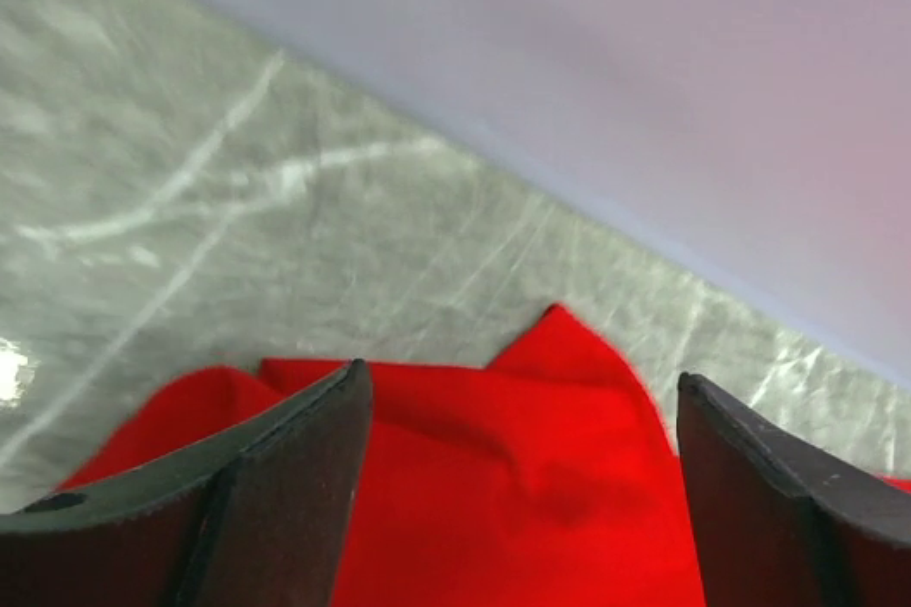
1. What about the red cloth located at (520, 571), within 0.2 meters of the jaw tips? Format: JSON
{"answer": true}
